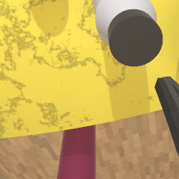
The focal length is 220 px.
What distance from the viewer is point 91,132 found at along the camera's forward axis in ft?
1.872

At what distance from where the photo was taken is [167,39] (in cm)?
23.6

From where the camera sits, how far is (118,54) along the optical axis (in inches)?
4.66

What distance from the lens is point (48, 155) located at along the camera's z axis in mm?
1514

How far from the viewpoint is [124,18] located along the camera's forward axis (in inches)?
4.24
